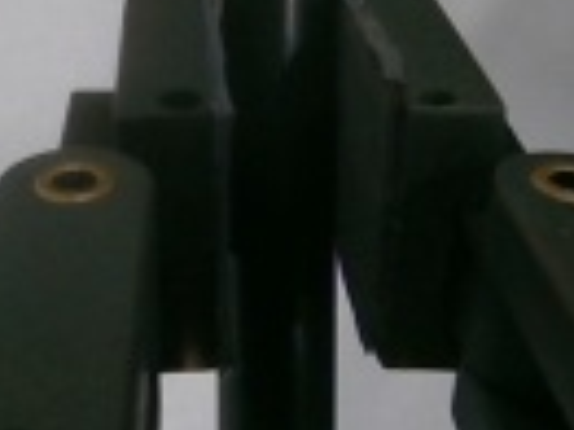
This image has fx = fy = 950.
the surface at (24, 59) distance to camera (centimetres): 24
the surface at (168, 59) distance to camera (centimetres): 9
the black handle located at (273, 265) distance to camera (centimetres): 10
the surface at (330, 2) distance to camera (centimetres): 10
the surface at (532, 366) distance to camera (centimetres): 7
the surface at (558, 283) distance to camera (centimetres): 7
